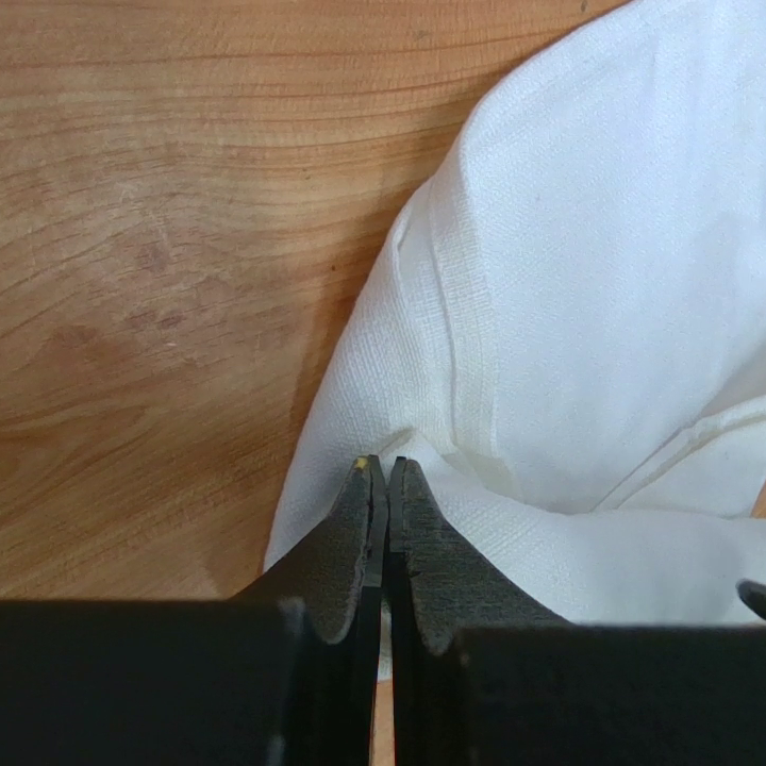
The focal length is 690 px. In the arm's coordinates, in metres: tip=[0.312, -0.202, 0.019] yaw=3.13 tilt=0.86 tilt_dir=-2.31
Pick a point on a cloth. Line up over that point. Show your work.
Cloth: at (587, 352)
Spot straight below the gripper: (353, 459)
Offset right in the image ≈ 0.082 m
Offset up in the image ≈ 0.015 m
Image right, in the arm's axes = (cos(yaw), sin(yaw)) = (cos(3.13), sin(3.13)) = (-1.000, 0.012)
Image up, in the arm's axes = (-sin(yaw), cos(yaw)) = (-0.012, -1.000)
Move = offset right × image right + offset up × image up = 0.082 × (-1.000, 0.012) + 0.015 × (-0.012, -1.000) = (-0.082, -0.014) m
New position = tip + move = (0.312, -0.202) + (-0.082, -0.014) = (0.230, -0.216) m
Distance to move = √((-0.082)² + (-0.014)²) = 0.083 m
Lined up to begin with (within 0.02 m)? 0.083 ≥ 0.02, so no
